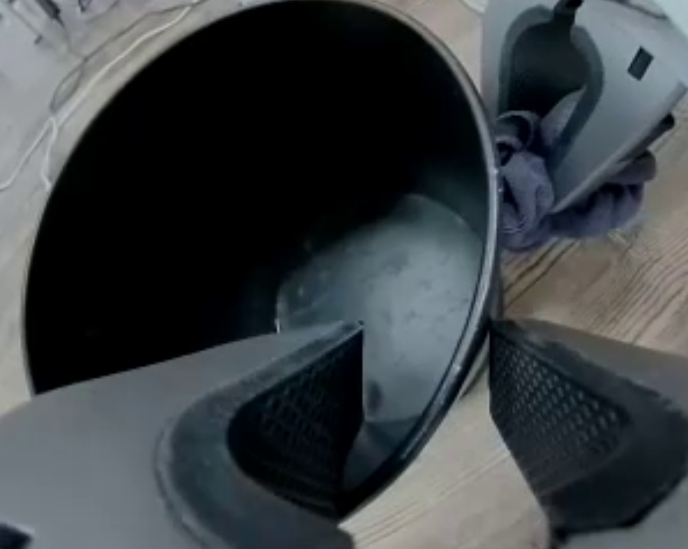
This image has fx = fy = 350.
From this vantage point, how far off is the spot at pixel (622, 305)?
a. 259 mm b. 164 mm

a

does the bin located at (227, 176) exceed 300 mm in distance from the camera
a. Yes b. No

b

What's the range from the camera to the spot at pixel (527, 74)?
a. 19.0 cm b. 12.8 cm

b

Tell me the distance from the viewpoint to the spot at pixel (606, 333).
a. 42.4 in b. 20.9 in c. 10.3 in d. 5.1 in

c

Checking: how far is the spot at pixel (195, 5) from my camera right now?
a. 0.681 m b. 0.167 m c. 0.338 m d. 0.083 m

a

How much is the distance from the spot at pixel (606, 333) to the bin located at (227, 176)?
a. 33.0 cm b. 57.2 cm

a

